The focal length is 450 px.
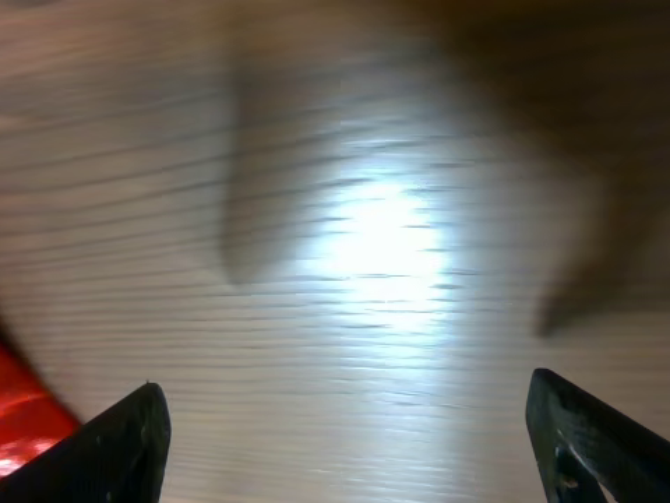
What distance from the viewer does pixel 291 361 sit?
12.5 centimetres

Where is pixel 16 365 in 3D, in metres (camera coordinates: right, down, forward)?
(-0.106, 0.038, 0.149)

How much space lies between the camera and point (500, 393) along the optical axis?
11.7 centimetres

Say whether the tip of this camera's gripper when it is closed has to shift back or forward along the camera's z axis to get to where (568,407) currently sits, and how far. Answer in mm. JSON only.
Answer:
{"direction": "back", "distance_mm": 17}

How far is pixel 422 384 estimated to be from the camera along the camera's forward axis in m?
0.121

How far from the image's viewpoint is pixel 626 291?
0.092m

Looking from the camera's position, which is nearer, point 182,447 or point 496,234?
point 496,234

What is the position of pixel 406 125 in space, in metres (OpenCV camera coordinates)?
(0.013, -0.023, 0.081)

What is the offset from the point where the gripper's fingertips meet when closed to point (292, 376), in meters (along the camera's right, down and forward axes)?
(-0.012, 0.001, 0.034)

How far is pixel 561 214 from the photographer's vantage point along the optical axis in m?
0.086

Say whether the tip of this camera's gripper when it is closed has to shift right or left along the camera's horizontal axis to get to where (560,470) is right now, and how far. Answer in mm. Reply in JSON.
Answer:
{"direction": "right", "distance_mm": 41}

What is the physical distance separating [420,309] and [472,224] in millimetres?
25

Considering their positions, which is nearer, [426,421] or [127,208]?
[127,208]

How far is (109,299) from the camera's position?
125mm

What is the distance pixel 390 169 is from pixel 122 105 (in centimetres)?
5.5

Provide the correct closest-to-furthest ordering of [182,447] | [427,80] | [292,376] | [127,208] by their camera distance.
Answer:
[427,80] → [127,208] → [292,376] → [182,447]

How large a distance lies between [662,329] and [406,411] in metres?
0.066

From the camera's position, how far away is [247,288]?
0.112m

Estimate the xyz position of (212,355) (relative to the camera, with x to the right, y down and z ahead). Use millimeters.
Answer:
(-35, 30, 130)

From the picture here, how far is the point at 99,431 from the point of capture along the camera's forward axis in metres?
0.070

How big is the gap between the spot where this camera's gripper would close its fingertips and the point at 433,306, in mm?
33

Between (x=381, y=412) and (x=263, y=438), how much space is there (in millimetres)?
45

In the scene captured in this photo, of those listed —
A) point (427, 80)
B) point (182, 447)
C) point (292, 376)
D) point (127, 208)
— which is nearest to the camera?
point (427, 80)

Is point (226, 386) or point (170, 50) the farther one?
point (226, 386)

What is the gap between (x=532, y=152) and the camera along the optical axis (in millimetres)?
80

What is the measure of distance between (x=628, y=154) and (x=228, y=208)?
0.078 m

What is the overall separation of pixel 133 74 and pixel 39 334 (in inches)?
3.84
